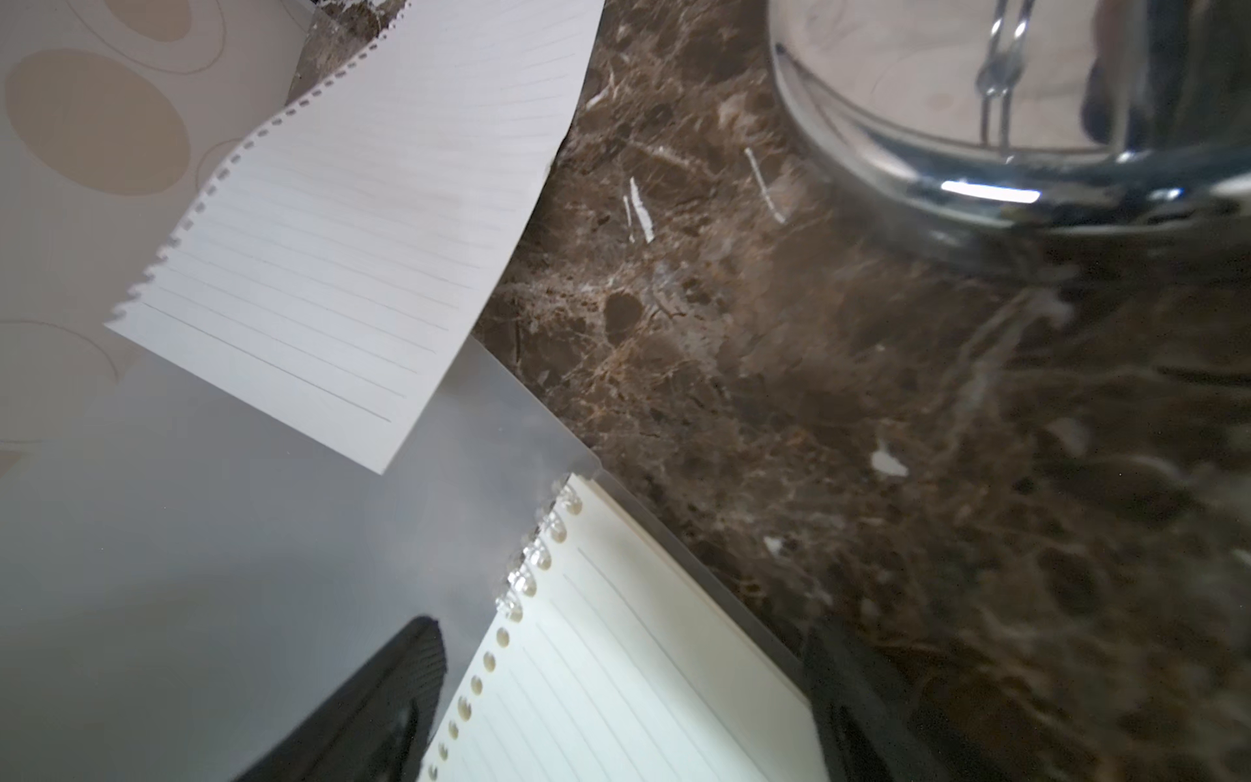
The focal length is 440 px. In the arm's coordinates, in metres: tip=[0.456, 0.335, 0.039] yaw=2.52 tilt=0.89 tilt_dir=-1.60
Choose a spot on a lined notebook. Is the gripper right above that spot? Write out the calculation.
Lined notebook: pixel (619, 682)
Going straight down, the gripper lands at: (672, 618)
Offset right in the image ≈ -0.017 m
Offset up in the image ≈ -0.017 m
Image right, in the arm's axes = (cos(yaw), sin(yaw)) = (cos(2.52), sin(2.52)) = (-0.813, 0.582)
Image up, in the arm's axes = (-sin(yaw), cos(yaw)) = (-0.582, -0.813)
Move = offset right × image right + offset up × image up = -0.017 × (-0.813, 0.582) + (-0.017) × (-0.582, -0.813) = (0.024, 0.004) m
Target = tip + move = (0.456, 0.335) + (0.024, 0.004) = (0.480, 0.339) m
Distance to move = √(0.024² + 0.004²) = 0.024 m
Lined up (within 0.02 m)? 0.024 ≥ 0.02, so no
